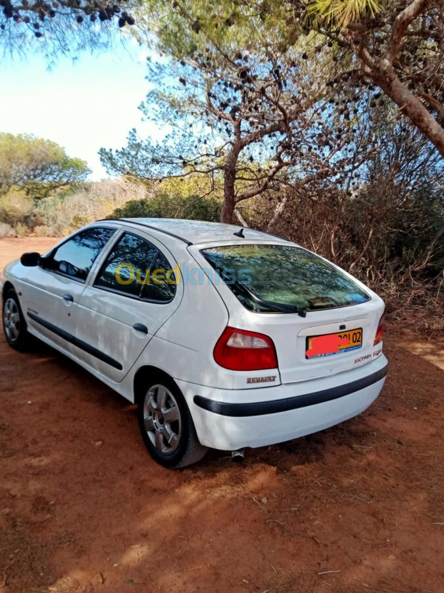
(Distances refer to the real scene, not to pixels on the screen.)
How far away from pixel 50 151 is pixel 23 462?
3105 cm

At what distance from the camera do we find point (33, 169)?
28.4 metres

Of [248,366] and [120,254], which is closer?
[248,366]

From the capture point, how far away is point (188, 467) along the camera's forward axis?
2736mm

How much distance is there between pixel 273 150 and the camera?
27.1 feet

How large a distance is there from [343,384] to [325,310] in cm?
48

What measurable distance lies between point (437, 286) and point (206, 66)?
5427 mm

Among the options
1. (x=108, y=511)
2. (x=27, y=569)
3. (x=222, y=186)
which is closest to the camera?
(x=27, y=569)

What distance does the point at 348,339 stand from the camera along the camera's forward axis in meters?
2.68

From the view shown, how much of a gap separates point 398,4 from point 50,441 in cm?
626

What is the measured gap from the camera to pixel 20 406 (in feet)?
11.2

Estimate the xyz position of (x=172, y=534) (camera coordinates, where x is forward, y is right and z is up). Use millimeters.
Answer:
(2234, -270, -1266)

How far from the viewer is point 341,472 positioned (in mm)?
2813

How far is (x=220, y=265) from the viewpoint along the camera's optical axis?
8.77ft

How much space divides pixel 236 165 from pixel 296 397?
21.9 feet

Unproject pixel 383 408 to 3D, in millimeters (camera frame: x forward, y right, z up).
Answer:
(3767, 1469, -1011)

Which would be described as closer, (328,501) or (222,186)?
(328,501)

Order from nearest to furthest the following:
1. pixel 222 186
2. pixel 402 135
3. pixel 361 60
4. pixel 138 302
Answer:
pixel 138 302, pixel 361 60, pixel 402 135, pixel 222 186

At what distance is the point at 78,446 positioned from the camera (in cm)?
292

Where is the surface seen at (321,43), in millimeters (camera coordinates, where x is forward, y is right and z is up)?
(5697, 1452, 3679)

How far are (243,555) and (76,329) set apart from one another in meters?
2.08

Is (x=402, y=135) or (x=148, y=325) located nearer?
(x=148, y=325)

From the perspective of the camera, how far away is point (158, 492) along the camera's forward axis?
251 cm
